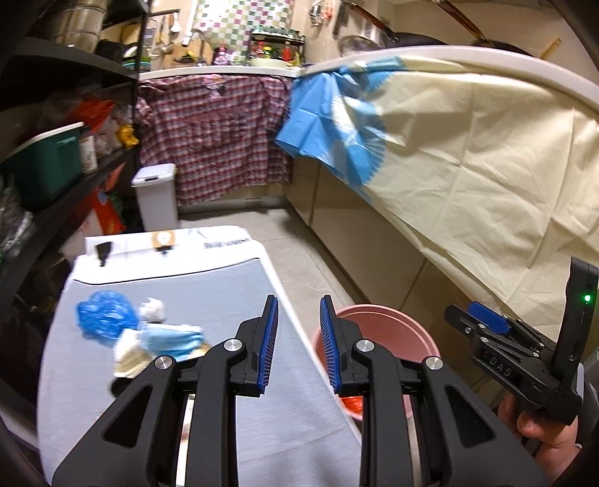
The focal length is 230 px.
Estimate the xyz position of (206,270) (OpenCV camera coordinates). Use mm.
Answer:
(-184, 52, 428)

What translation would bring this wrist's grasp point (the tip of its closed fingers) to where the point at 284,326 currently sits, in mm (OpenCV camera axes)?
(-24, 92, 208)

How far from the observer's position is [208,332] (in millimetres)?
313

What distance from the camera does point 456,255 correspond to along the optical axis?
0.340 metres

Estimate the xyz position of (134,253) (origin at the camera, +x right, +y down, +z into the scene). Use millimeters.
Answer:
(-366, 22, 416)

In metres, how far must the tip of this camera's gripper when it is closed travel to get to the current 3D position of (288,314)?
0.243

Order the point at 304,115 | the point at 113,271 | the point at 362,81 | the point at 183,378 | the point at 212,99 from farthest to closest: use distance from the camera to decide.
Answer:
the point at 212,99 → the point at 304,115 → the point at 362,81 → the point at 113,271 → the point at 183,378

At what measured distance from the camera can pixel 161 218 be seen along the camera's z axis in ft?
3.034

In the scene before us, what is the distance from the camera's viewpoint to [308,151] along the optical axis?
31.86 inches

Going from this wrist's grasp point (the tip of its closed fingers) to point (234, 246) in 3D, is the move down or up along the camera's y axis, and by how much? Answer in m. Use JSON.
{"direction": "up", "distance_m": 0.030}

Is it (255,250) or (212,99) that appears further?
(212,99)

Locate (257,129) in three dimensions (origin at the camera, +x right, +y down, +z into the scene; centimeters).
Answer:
(-21.6, -59.0, 106.9)

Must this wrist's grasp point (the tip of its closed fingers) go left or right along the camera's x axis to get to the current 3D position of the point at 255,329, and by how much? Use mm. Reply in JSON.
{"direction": "left", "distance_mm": 18}

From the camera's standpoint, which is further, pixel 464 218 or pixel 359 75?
pixel 359 75

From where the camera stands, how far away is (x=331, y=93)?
681mm

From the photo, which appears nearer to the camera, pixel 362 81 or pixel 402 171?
pixel 402 171

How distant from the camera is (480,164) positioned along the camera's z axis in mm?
291

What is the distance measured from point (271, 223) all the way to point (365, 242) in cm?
68.9

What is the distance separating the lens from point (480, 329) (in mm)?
137

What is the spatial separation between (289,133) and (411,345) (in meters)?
0.828

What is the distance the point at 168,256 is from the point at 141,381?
0.453 m

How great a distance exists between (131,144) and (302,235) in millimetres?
1000

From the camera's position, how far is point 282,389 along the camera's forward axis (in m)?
0.252

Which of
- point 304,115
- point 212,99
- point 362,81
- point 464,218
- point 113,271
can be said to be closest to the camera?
point 464,218

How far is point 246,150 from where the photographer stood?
1112 mm

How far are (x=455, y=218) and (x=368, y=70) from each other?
46.8cm

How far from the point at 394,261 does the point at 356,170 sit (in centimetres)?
26.6
